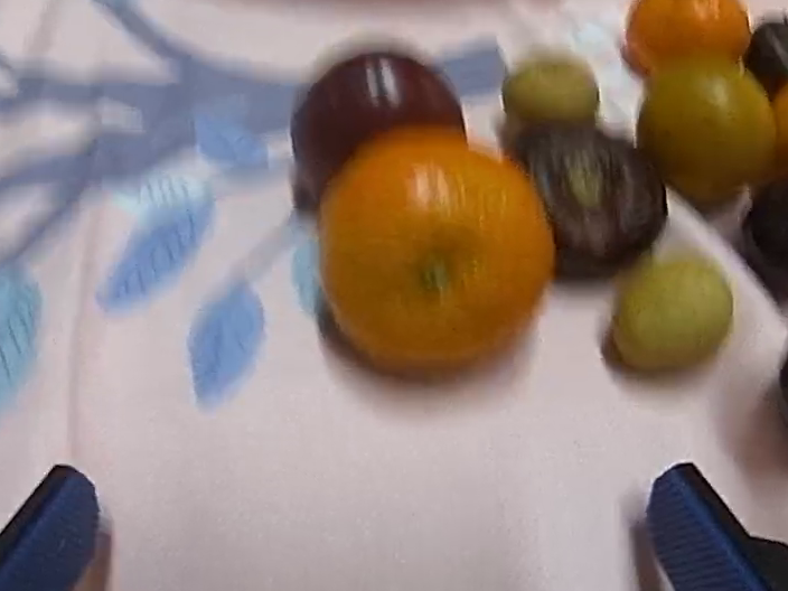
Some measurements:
The true width of the big orange @ (435, 233) is 0.044 m.
